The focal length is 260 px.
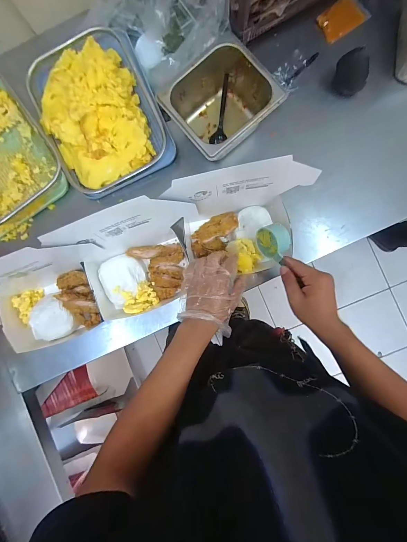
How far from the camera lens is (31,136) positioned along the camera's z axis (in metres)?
0.54

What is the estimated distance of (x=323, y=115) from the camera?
1.826ft

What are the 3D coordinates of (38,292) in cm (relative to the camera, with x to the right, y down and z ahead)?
(-34.1, 4.5, 54.5)

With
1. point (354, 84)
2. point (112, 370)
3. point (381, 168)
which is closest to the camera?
point (354, 84)

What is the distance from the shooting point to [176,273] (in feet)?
1.71

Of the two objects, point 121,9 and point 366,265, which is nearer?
point 121,9

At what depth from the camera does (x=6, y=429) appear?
1.883ft

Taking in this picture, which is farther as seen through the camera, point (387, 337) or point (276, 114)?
point (387, 337)

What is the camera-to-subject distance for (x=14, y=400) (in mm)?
568

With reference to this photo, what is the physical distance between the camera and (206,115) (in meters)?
0.54

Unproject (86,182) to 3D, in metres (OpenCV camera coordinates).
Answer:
(-0.231, -0.175, 0.520)

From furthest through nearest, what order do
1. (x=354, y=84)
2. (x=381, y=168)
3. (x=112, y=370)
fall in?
(x=112, y=370) → (x=381, y=168) → (x=354, y=84)

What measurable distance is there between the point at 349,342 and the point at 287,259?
0.15m

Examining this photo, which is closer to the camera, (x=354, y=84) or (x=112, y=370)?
(x=354, y=84)

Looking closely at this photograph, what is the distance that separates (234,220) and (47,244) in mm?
316

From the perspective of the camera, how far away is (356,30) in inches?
20.22

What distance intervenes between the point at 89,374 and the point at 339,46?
51.73 inches

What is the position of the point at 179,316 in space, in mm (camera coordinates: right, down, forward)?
(-41, 78, 447)

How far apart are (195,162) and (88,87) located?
232 millimetres

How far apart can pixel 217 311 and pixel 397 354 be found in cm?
127.3

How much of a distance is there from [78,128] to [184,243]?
0.29 meters

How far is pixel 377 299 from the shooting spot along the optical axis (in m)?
1.28

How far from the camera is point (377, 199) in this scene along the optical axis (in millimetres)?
560
